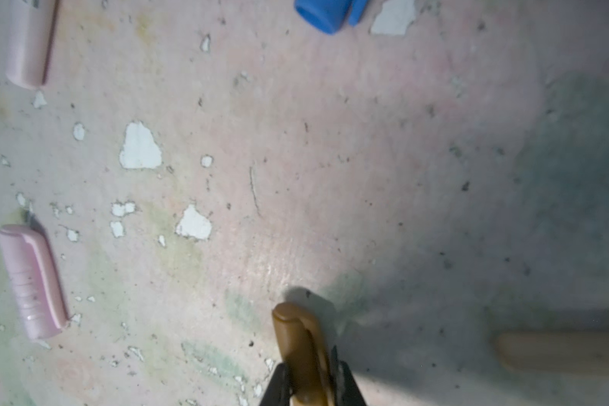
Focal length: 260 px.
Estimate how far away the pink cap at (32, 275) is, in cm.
12.8
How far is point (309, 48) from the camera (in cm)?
7.8
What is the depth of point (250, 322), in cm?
10.9
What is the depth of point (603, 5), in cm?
5.9
